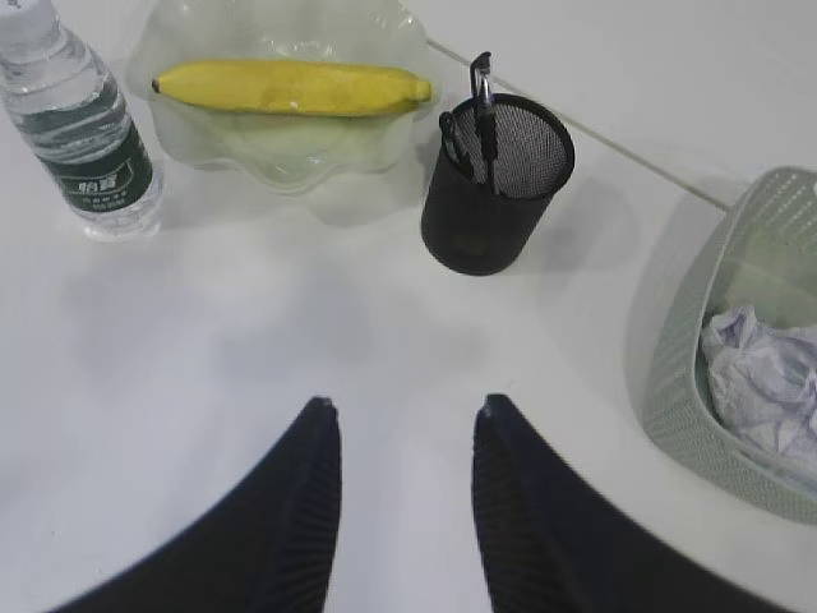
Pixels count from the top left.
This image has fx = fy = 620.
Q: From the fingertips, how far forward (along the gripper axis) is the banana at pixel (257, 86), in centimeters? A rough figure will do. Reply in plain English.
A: Counting only the direction the gripper points, the banana at pixel (257, 86) is ahead of the jaw tips by 38 cm.
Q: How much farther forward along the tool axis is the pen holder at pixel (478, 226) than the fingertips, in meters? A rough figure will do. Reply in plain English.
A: In the gripper's forward direction, the gap from the tips to the pen holder at pixel (478, 226) measures 0.27 m.
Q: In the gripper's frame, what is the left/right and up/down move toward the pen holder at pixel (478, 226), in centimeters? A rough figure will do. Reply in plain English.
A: In the gripper's frame, pointing the fingers straight at the pen holder at pixel (478, 226) calls for a shift of 5 cm right and 6 cm down.
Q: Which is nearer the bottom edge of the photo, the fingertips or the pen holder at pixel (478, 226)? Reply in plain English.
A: The fingertips are closer to the bottom edge than the pen holder at pixel (478, 226).
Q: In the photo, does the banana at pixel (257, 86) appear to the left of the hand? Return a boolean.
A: True
